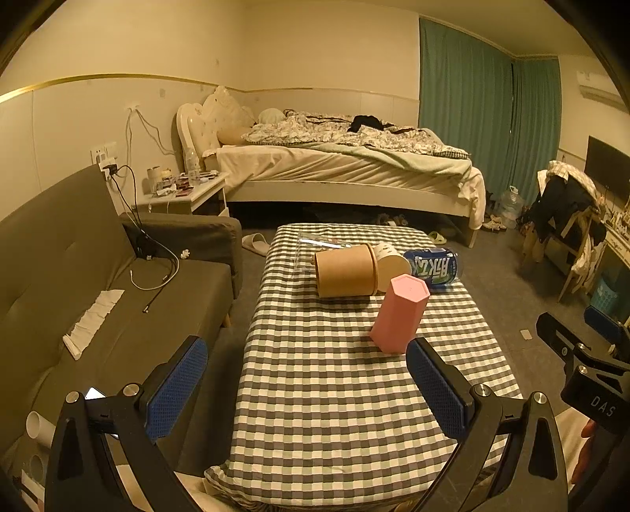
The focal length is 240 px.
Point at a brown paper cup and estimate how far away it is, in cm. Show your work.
Pixel: (346, 272)
Edges: (315, 274), (377, 268)
Size in pixels = √((377 − 315)² + (274 − 268)²) = 62 px
Actual size ≈ 9.2 cm
Distance = focal length × actual size ÷ size in pixels = 240 × 9.2 ÷ 62 = 35.6 cm
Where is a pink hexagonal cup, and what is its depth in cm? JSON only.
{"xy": [401, 312], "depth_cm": 27.0}
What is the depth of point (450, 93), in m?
2.050
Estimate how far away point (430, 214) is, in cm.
181.8
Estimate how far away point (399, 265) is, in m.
0.382
